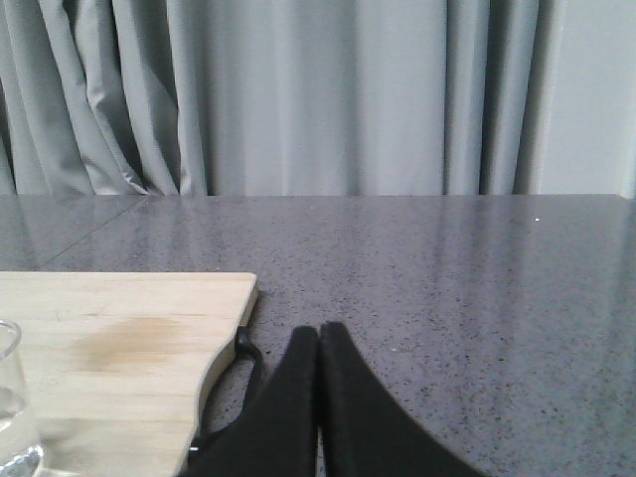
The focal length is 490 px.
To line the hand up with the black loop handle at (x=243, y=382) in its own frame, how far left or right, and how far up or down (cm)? The sideways and vertical offset from the gripper's axis to the black loop handle at (x=243, y=382) is 4.5 cm to the left and 11.5 cm down.
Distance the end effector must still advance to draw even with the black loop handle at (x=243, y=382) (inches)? Looks like 5.5 in.
